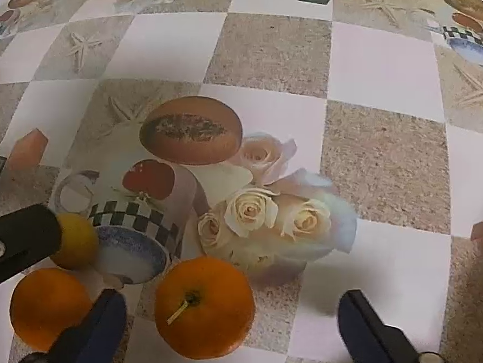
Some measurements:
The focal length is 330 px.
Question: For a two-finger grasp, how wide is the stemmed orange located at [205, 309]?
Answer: about 36 mm

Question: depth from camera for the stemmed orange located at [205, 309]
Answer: about 106 mm

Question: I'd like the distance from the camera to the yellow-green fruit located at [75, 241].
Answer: about 132 mm

